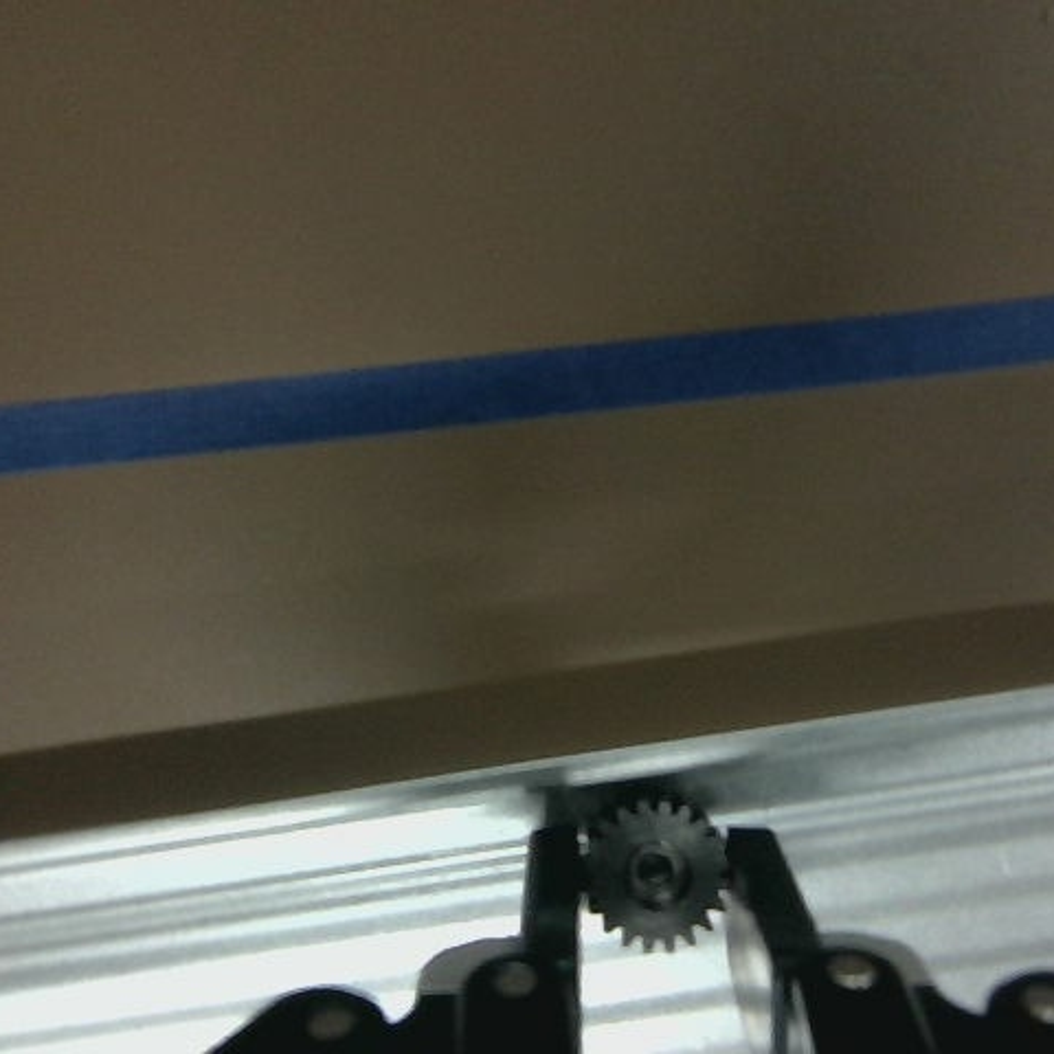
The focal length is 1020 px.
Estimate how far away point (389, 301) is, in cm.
15.2
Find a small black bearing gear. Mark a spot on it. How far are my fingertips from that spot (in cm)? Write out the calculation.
Where the fingertips would meet: pixel (652, 894), depth ≈ 16.0 cm
Small black bearing gear: pixel (657, 866), depth ≈ 14.6 cm
Ahead = object depth - fingertip depth = 14.6 - 16.0 = -1.4 cm
Right of the fingertips ≈ 0.0 cm
Down from the fingertips ≈ -0.9 cm
Straight-line distance = sqrt(ahead^2 + right^2 + down^2) = sqrt((-1.4)^2 + 0.0^2 + (-0.9)^2) = 1.7 cm
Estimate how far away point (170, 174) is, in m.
0.149
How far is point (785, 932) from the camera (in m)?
0.123
